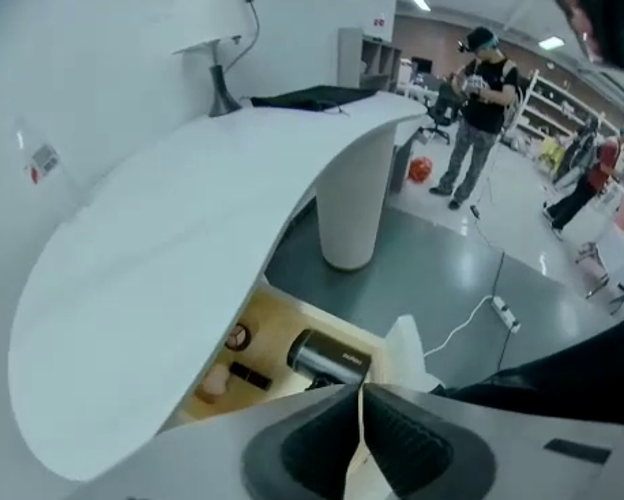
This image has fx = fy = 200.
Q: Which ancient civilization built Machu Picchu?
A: The Inca.
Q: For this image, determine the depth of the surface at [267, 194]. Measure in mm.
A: 233 mm
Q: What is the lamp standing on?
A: The lamp is standing on the white curved table.
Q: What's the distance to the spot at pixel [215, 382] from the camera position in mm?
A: 289 mm
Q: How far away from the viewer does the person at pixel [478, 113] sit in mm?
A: 1158 mm
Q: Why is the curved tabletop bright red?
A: It isn't red; it's white.
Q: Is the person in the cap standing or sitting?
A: Standing.
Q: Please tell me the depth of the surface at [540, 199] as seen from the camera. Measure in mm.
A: 1752 mm
